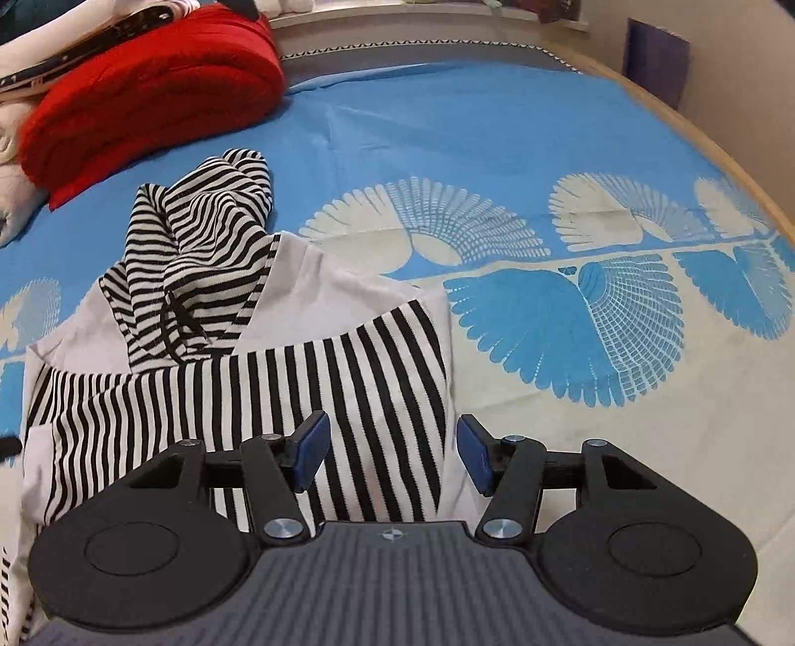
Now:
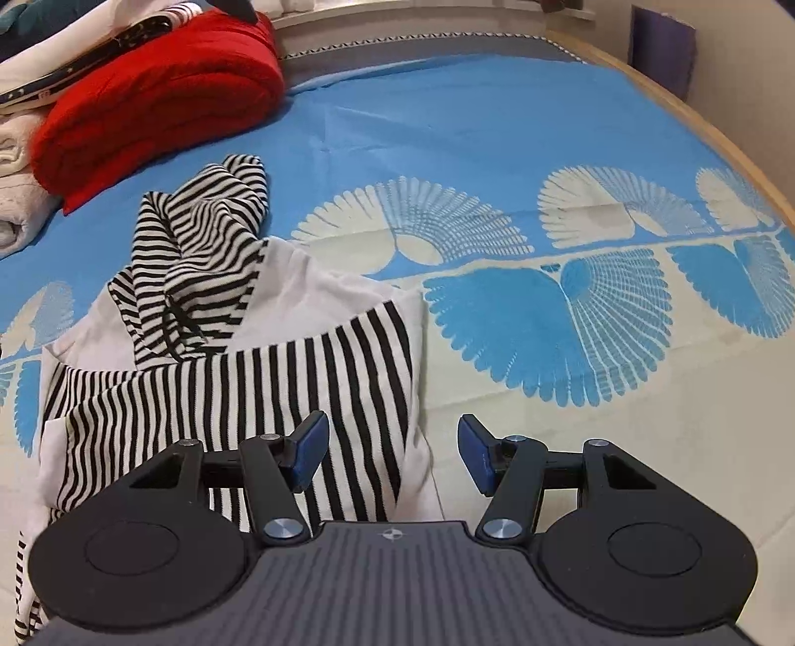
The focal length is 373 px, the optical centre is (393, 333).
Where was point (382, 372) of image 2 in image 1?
[413, 374]
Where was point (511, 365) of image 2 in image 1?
[538, 367]
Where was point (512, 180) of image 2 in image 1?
[523, 184]
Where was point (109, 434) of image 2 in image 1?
[101, 443]
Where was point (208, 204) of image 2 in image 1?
[211, 197]
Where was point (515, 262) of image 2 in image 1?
[533, 264]
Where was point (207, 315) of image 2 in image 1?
[211, 314]
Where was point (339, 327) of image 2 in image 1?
[360, 327]
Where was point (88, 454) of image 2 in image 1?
[77, 465]
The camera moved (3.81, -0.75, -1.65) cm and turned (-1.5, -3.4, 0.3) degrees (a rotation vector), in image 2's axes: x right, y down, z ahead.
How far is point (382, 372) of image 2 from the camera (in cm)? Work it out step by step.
In image 1: (413, 374)
Lens distortion: small
Without the rotation = (413, 374) rotated by (1.5, 3.4, -0.3) degrees = (435, 364)
Disparity in x = 435 − 382 = 53 px
Pixels from centre = 435 − 393 = 42 px
Depth = (focal length × move right − pixels from centre × move ahead) ÷ disparity = (373 × 3.81 − 42 × (-1.65)) ÷ 53 = (1421.13 − (-69.3)) ÷ 53 = 1490.43 ÷ 53 = 28.1 cm
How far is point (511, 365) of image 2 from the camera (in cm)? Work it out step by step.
In image 1: (538, 367)
Lens distortion: too large to triangulate
Depth ≈ 29.4 cm
